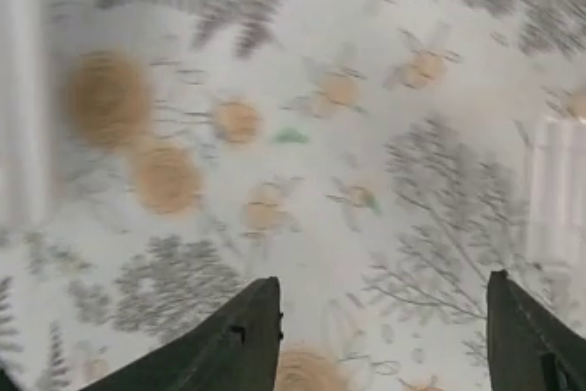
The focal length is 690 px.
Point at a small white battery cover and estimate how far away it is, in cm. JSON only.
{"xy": [567, 143], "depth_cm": 26.3}
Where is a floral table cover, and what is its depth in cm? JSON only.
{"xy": [321, 16], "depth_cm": 26.9}
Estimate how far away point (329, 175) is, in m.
0.277
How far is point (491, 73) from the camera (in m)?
0.264
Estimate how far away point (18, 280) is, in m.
0.301
